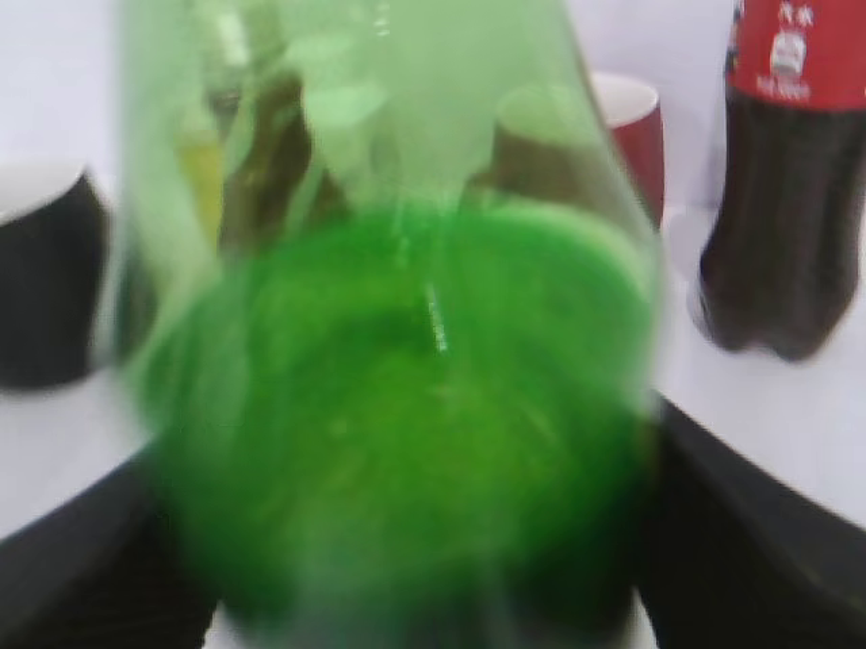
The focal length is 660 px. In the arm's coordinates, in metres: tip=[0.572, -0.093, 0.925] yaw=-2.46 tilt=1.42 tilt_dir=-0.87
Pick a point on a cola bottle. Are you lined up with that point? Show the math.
Cola bottle: at (780, 262)
Going straight down, the gripper lands: below the image
Error right in the image: about 0.130 m
Error up in the image: about 0.130 m
Image right, in the arm's axes = (cos(yaw), sin(yaw)) = (cos(-2.46), sin(-2.46)) = (-0.777, -0.630)
Image up, in the arm's axes = (-sin(yaw), cos(yaw)) = (0.630, -0.777)
Move = error right * image right + error up * image up = 0.130 * (-0.777, -0.630) + 0.130 * (0.630, -0.777) = (-0.019, -0.183) m
Target = tip + move = (0.572, -0.093) + (-0.019, -0.183) = (0.553, -0.276) m
Length of the move = sqrt((-0.019)^2 + (-0.183)^2) = 0.184 m
Lined up (within 0.02 m)? 0.184 >= 0.02, so no
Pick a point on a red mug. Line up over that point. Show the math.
Red mug: at (629, 104)
Going straight down, the gripper lands: below the image
Error right in the image: about 0.099 m
Error up in the image: about 0.234 m
Image right, in the arm's axes = (cos(yaw), sin(yaw)) = (cos(-2.46), sin(-2.46)) = (-0.777, -0.630)
Image up, in the arm's axes = (-sin(yaw), cos(yaw)) = (0.630, -0.777)
Move = error right * image right + error up * image up = 0.099 * (-0.777, -0.630) + 0.234 * (0.630, -0.777) = (0.070, -0.244) m
Target = tip + move = (0.572, -0.093) + (0.070, -0.244) = (0.642, -0.337) m
Length of the move = sqrt(0.070^2 + (-0.244)^2) = 0.254 m
Already lined up (within 0.02 m)? 0.254 >= 0.02, so no
